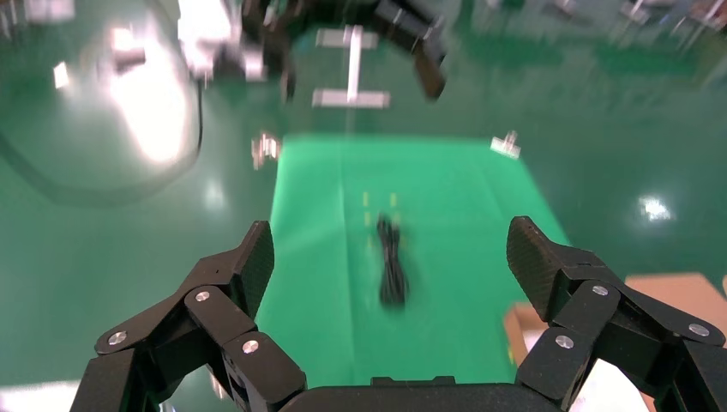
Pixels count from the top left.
the spot at pixel (375, 361) camera depth: 0.552 metres
the spot at pixel (304, 265) range from camera: 0.660 metres
greater camera distance (the spot at pixel (431, 219), the spot at pixel (289, 287)): the spot at pixel (431, 219)
farther object (the spot at pixel (478, 369) | the spot at pixel (389, 249)): the spot at pixel (389, 249)
the spot at pixel (365, 263) z-depth: 0.677 metres
the spot at pixel (304, 265) to the spot at pixel (289, 287) dist: 0.050 metres
